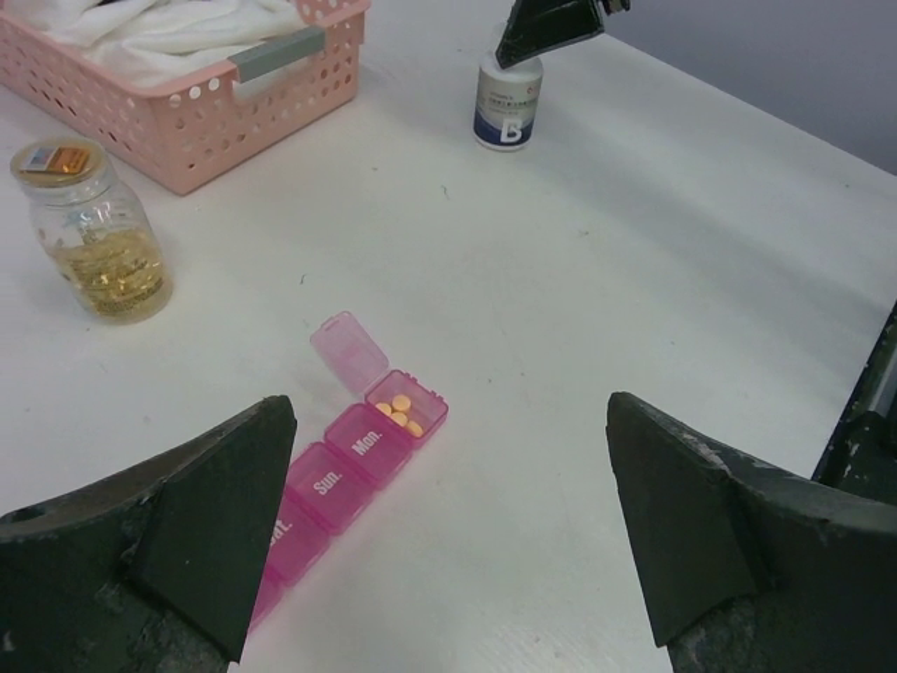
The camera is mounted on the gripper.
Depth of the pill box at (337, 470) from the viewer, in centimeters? Close to 25.3 cm.
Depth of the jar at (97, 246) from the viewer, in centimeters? Close to 26.9 cm.
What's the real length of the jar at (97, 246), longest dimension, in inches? It measures roughly 3.8 in.
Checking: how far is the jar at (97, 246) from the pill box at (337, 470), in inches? Around 6.5 in, point to point.
